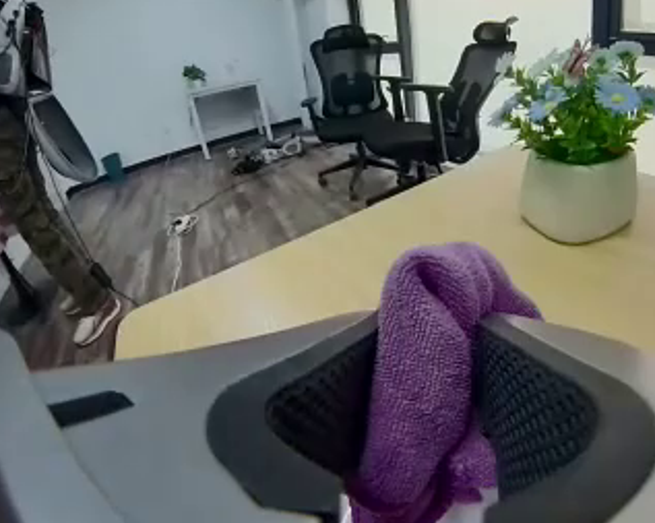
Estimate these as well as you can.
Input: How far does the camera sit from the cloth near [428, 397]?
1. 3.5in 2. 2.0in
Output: 1
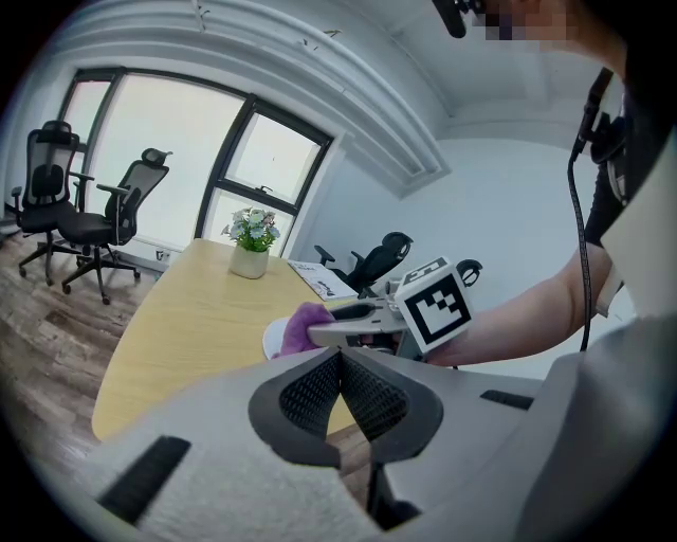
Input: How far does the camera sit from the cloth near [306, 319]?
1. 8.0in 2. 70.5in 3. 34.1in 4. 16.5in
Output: 1
